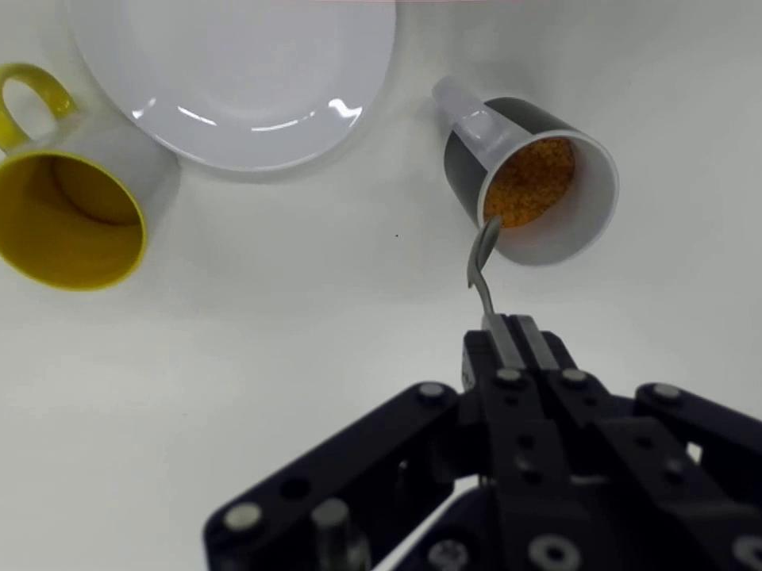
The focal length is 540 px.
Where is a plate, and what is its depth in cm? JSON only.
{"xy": [242, 78], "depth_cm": 35.7}
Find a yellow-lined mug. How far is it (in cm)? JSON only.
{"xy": [77, 191], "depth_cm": 37.8}
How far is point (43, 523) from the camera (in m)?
0.531
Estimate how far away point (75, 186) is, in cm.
37.7
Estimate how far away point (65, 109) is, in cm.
34.2
